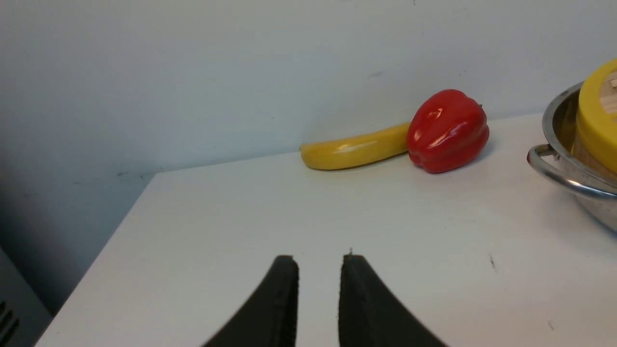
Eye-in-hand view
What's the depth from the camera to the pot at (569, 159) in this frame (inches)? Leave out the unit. 13
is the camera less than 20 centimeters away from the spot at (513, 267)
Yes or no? No.
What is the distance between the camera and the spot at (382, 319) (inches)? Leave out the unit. 3
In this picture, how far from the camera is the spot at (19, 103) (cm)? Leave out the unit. 58
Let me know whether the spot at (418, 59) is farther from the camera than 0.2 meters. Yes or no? Yes.
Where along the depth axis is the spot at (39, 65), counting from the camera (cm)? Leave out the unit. 55
